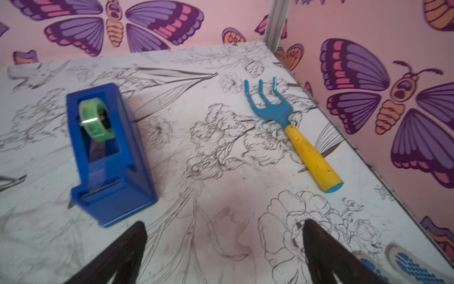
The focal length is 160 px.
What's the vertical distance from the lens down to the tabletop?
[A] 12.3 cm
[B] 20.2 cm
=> [B] 20.2 cm
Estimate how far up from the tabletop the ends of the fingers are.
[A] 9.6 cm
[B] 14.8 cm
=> [A] 9.6 cm
